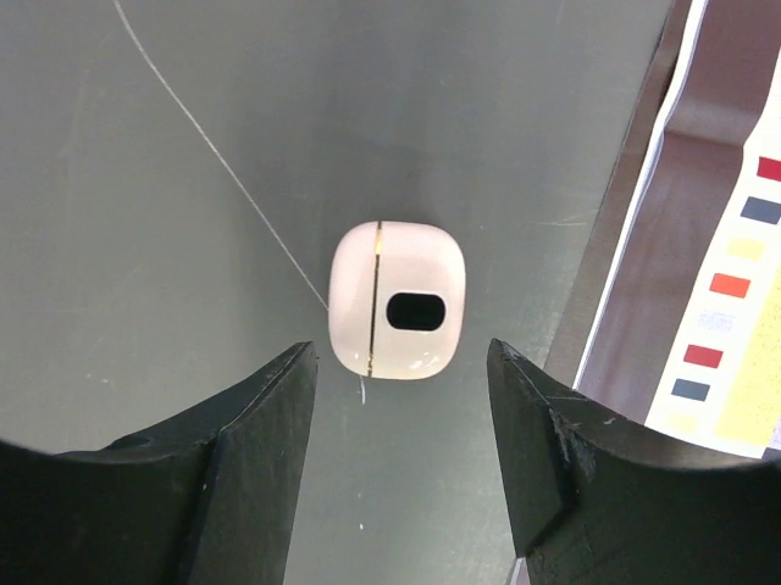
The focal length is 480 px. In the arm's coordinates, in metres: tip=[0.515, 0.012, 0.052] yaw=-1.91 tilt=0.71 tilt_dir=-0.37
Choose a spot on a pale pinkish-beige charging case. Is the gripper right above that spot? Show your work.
Pale pinkish-beige charging case: at (397, 291)
Spot straight below the gripper: (399, 349)
Offset right in the picture ~ -0.001 m
Offset up in the picture ~ 0.019 m
Picture right, in the arm's axes = (cos(yaw), sin(yaw)) = (cos(-1.91), sin(-1.91)) = (-0.333, -0.943)
Picture up, in the arm's axes = (-sin(yaw), cos(yaw)) = (0.943, -0.333)
Move = offset right * picture right + offset up * picture up = -0.001 * (-0.333, -0.943) + 0.019 * (0.943, -0.333) = (0.018, -0.005) m
New position = tip + move = (0.515, 0.012) + (0.018, -0.005) = (0.533, 0.007) m
Distance to move = sqrt(0.018**2 + (-0.005)**2) = 0.019 m
Lined up (within 0.02 m)? 0.019 < 0.02, so yes
